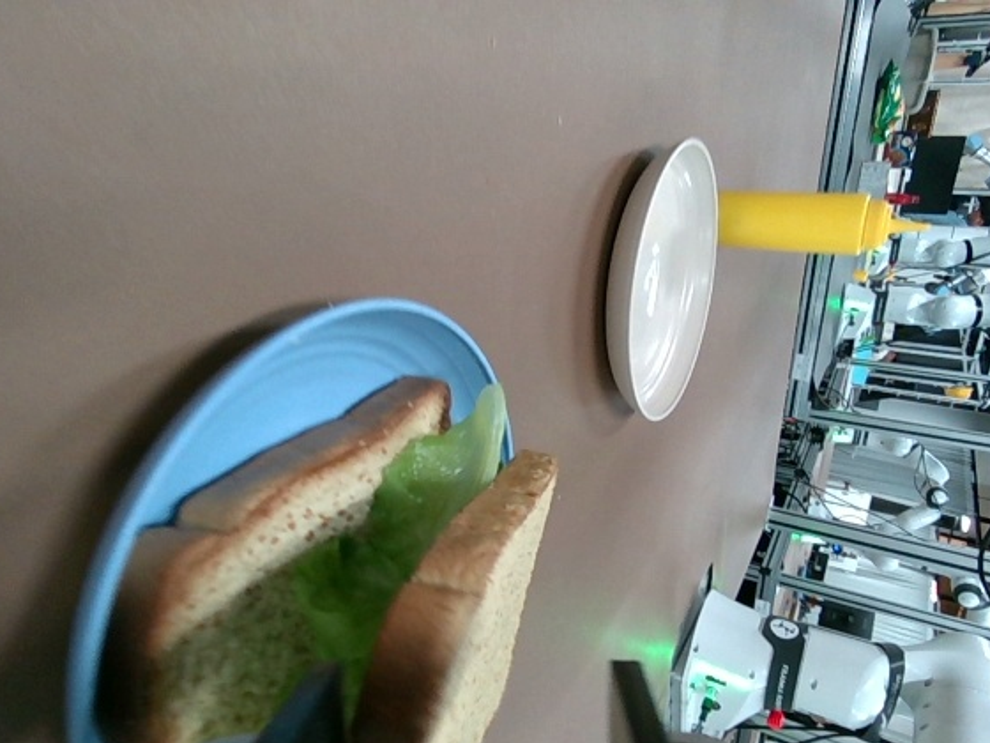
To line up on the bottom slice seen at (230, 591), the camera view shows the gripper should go up.
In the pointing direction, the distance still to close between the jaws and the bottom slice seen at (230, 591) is 2 cm.
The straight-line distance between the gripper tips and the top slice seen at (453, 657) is 3 cm.
